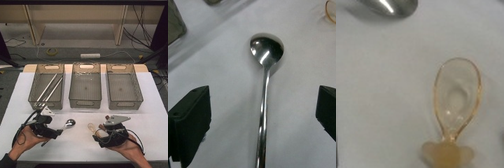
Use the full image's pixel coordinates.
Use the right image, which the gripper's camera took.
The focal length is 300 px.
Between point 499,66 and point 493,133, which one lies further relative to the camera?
point 499,66

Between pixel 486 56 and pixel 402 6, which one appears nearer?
pixel 486 56

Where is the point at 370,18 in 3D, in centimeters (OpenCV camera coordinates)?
(-3.7, -4.8, 22.2)

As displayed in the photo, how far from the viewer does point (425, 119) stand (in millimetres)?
175

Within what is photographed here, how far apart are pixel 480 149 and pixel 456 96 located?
0.036 m

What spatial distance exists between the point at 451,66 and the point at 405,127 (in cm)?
5.2

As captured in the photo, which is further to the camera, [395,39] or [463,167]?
[395,39]

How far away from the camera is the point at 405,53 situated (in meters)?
0.202

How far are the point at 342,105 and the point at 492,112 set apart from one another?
9.1cm

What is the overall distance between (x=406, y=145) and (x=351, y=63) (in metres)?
0.071

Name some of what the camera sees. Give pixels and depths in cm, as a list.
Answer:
- amber plastic spoon (448, 150): 15.4 cm

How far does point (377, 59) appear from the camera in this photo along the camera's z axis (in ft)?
0.660

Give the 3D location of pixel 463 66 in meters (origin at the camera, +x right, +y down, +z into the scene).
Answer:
(0.028, -0.011, 0.194)

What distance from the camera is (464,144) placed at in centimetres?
16.5

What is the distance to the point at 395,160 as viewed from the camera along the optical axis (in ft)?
0.532

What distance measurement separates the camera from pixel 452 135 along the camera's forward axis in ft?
0.535

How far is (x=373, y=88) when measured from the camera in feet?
0.620

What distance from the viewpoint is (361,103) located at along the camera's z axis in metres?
0.183
